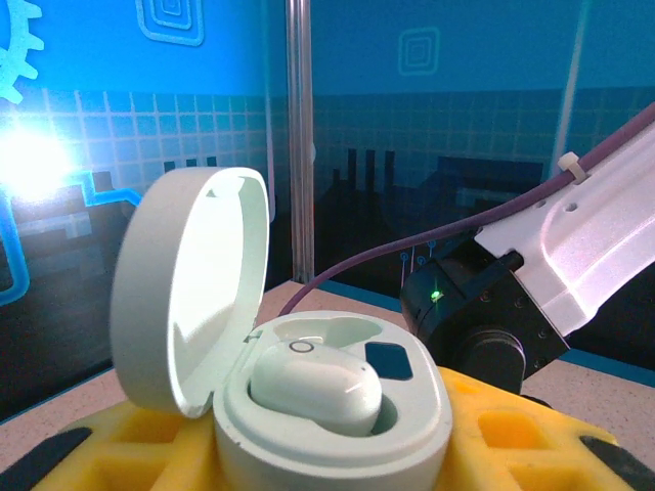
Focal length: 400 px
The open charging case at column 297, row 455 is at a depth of 5.0 centimeters.
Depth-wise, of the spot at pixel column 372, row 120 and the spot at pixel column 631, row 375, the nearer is the spot at pixel column 631, row 375.
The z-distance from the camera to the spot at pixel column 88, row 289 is 58.4 centimeters.
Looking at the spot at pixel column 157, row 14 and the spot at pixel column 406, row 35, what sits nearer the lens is the spot at pixel column 157, row 14.
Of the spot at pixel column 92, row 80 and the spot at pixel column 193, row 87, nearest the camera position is the spot at pixel column 92, row 80.
